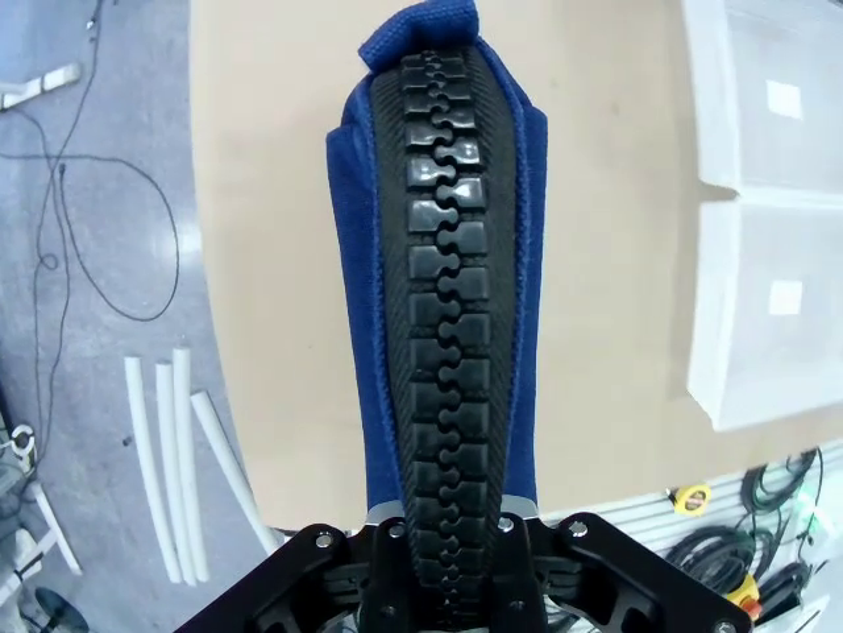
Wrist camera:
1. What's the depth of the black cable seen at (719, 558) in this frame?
68.4 centimetres
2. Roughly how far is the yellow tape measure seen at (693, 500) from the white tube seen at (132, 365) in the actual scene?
154.2 centimetres
